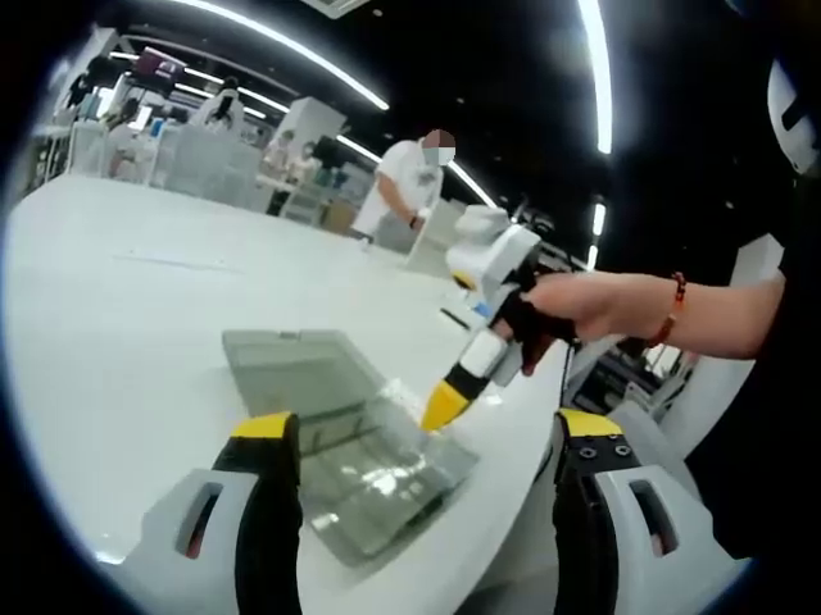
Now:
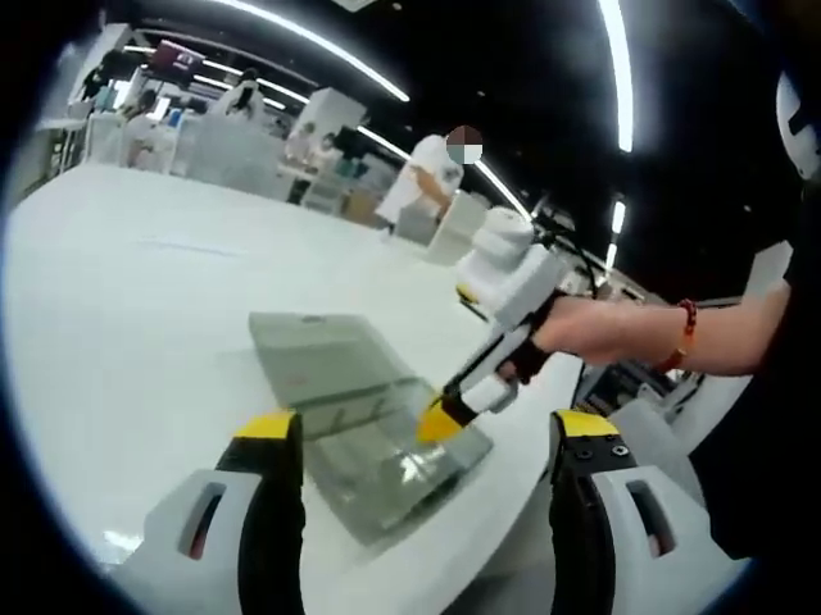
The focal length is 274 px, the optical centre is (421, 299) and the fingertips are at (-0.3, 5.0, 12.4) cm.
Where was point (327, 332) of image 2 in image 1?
[304, 349]
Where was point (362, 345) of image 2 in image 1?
[339, 361]
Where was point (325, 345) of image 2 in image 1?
[301, 362]
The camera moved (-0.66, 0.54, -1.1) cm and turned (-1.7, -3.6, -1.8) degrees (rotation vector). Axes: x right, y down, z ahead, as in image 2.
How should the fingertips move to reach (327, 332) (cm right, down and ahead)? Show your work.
Match in image 1: (304, 349)
Lens distortion: small
Without the rotation = (304, 349) rotated by (1.7, 3.6, 1.8) degrees = (323, 336)
Shift in x = 323 − 327 = -4 px, too small to triangulate
Depth by eye ≈ 31.2 cm
Right of the camera ≈ -11.2 cm
Down from the camera ≈ 4.0 cm
Offset = (right, down, depth) − fingertips = (-11.2, 4.0, 31.2) − (-0.3, 5.0, 12.4) = (-10.9, -1.0, 18.8) cm
Would the fingertips close on that exact spot? no
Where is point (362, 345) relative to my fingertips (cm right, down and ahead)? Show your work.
Match in image 1: (339, 361)
Lens distortion: small
Without the rotation = (339, 361) rotated by (1.7, 3.6, 1.8) degrees = (356, 349)
Shift in x = 356 − 362 = -6 px, too small to triangulate
Depth by eye ≈ 32.8 cm
Right of the camera ≈ -7.3 cm
Down from the camera ≈ 5.7 cm
Offset = (right, down, depth) − fingertips = (-7.3, 5.7, 32.8) − (-0.3, 5.0, 12.4) = (-7.0, 0.7, 20.4) cm
Would the fingertips close on that exact spot? no
